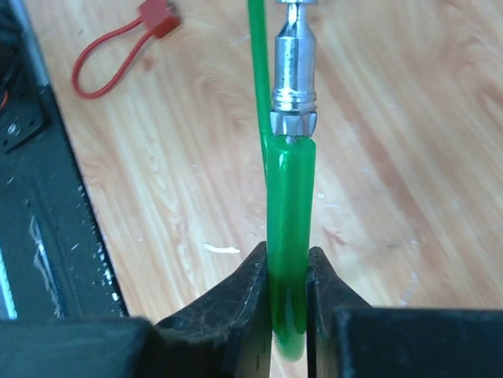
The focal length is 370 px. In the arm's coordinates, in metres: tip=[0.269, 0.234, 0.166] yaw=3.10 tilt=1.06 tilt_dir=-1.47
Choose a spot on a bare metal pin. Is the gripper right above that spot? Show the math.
Bare metal pin: pixel (293, 78)
Where the gripper would land: (347, 260)
Error right in the picture ≈ 0.018 m (measured in the arm's xy plane; from this camera angle, the point appears left of the landing spot)
Error up in the picture ≈ 0.041 m
Picture right, in the arm's axes = (cos(yaw), sin(yaw)) = (cos(3.10), sin(3.10)) = (-0.999, 0.042)
Picture up, in the arm's axes = (-sin(yaw), cos(yaw)) = (-0.042, -0.999)
Move = error right * picture right + error up * picture up = 0.018 * (-0.999, 0.042) + 0.041 * (-0.042, -0.999) = (-0.020, -0.040) m
Target = tip + move = (0.269, 0.234) + (-0.020, -0.040) = (0.249, 0.194) m
Distance to move = sqrt((-0.020)^2 + (-0.040)^2) = 0.045 m
Lined up (within 0.02 m)? 0.045 >= 0.02, so no
